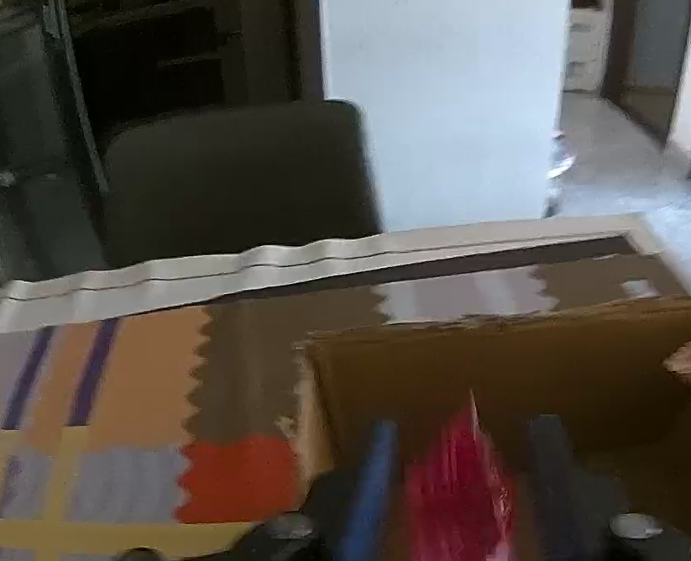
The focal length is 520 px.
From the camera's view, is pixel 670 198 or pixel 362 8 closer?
pixel 362 8

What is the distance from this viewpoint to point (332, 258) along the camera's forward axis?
546 millimetres

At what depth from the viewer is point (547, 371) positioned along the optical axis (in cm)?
24.3

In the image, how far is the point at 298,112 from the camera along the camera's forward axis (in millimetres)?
636

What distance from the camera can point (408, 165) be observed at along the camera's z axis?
4.385 ft

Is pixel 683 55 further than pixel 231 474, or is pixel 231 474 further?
pixel 683 55

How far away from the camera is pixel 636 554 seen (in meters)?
0.059

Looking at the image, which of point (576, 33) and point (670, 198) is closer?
point (670, 198)

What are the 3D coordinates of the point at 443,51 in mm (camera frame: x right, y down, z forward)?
(216, -556, 1149)

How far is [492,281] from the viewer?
48.9cm

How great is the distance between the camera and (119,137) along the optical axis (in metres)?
0.639

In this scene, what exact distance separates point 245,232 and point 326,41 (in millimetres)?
689

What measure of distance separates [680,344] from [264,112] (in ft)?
1.835

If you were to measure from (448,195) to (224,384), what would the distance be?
43.23 inches

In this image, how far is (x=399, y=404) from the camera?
0.256 meters

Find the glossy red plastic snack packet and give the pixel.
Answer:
[460, 536]

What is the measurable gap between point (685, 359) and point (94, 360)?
0.485 m

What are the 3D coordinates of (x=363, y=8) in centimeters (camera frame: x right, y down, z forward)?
(1.5, -62.7, 108.4)
